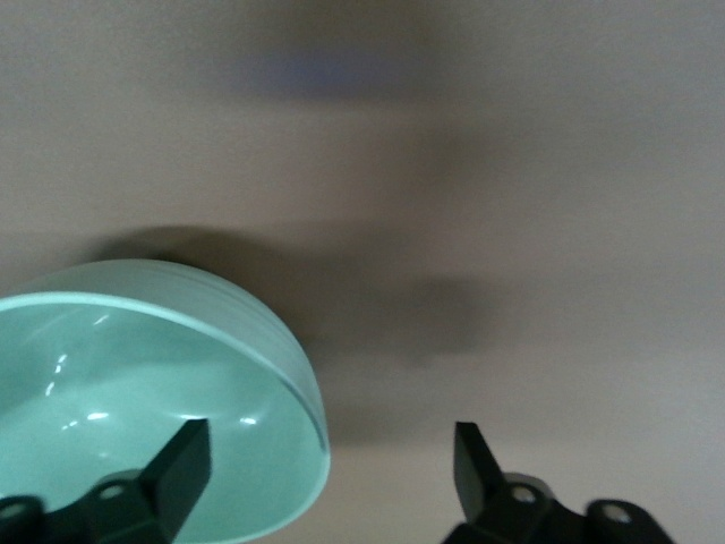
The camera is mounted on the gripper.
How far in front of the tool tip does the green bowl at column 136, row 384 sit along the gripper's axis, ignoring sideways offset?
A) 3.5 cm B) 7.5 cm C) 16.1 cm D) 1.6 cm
A) 3.5 cm
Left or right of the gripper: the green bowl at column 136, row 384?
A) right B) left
B) left
